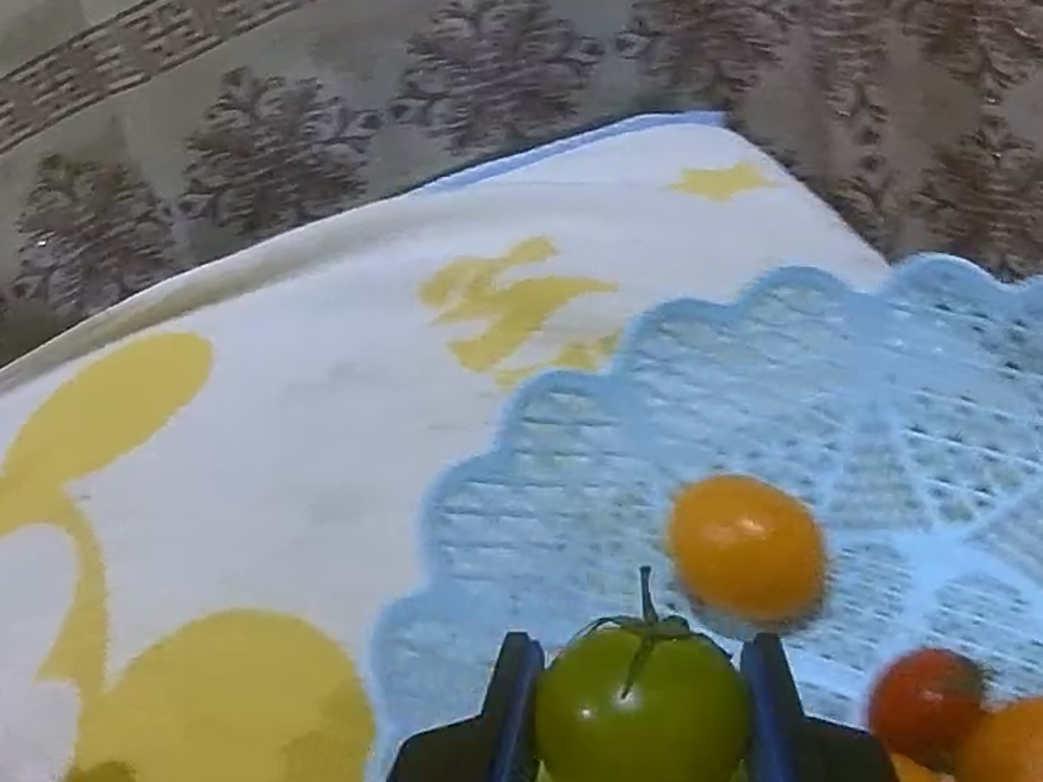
Operator: Rotating the image by a half turn, which half holds the blue lattice basket located at (1031, 492), right or left?
Robot: left
Operator: If the image is split into two equal columns numbered 0 and 1 from the right, which holds the small orange fruit located at (741, 542), column 1 or column 0?
Robot: column 0
Operator: If a lamp at the camera lit two equally pale objects, which would get more light, the small orange fruit located at (741, 542) or the green tomato located at (640, 713)?
Robot: the green tomato
